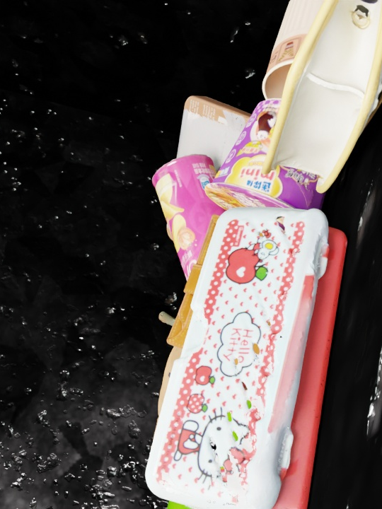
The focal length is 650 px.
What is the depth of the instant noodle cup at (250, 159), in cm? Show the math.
Edge pixels: (205, 194), (323, 195)
Real size ≈ 10.8 cm
Size in pixels = √((323 - 205)² + (195 - 194)²) = 118 px
Distance from the camera = focal length · real size / size in pixels = 650 · 10.8 / 118 = 59.5 cm
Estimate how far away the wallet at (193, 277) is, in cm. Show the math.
Edge pixels: (217, 218), (167, 342)
Real size ≈ 12.2 cm
Size in pixels = √((217 - 167)² + (342 - 218)²) = 134 px
Distance from the camera = focal length · real size / size in pixels = 650 · 12.2 / 134 = 59.2 cm
